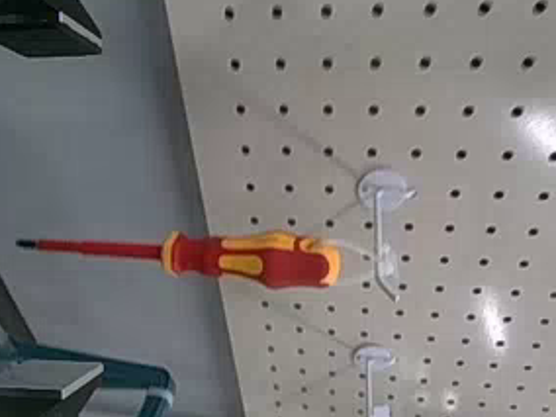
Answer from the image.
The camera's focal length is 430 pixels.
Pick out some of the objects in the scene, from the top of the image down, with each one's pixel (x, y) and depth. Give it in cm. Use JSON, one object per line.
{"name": "white hook", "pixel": [382, 190], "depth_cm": 29.4}
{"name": "red and yellow screwdriver", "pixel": [275, 259], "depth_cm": 22.6}

